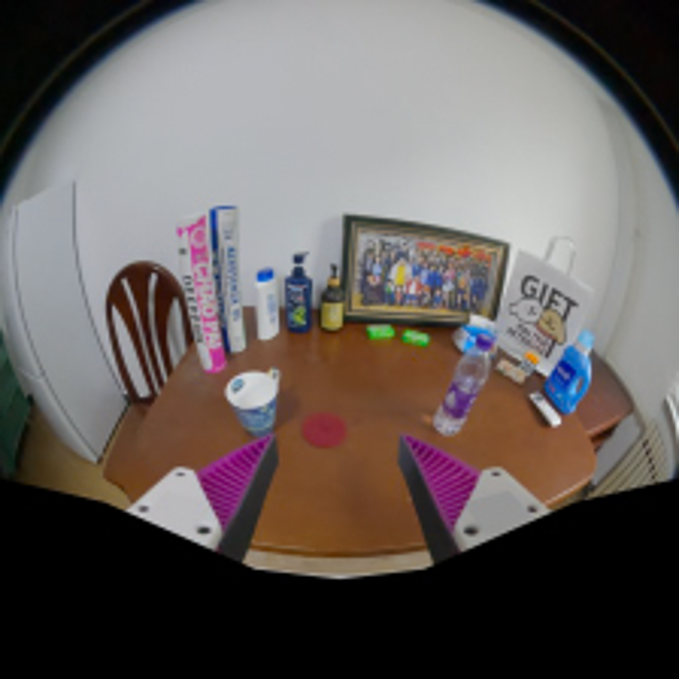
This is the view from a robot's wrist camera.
**Question:** Is the surface at column 480, row 286 nearer the camera than the bottle at column 465, row 377, or is it the reverse?
**Answer:** the bottle at column 465, row 377

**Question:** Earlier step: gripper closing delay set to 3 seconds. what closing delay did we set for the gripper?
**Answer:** 3 seconds

**Question:** Estimate the camera's range to the gift bag at column 544, row 307. Use cm. No need to be exact.
**Answer:** 65cm

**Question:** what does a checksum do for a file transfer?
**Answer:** It lets you check whether the data was changed or corrupted along the way.

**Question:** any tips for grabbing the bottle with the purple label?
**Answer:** Grip it gently around the middle so the thin plastic doesn't crush, and keep it upright.

**Question:** At what distance from the camera does the cup at column 253, row 395 appear? Use cm. No need to be exact.
**Answer:** 49cm

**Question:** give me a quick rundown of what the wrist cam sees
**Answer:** A brown wooden table sits against a plain white wall, with the open gripper jaws in the foreground. On it are a paper cup, several bottles, two tall tubes, a framed group photo, a white bag and some smaller items. A dark wooden chair stands on the left.

**Question:** Estimate the distance from the camera to the counter at column 350, row 480. Use cm. No need to be exact.
**Answer:** 42cm

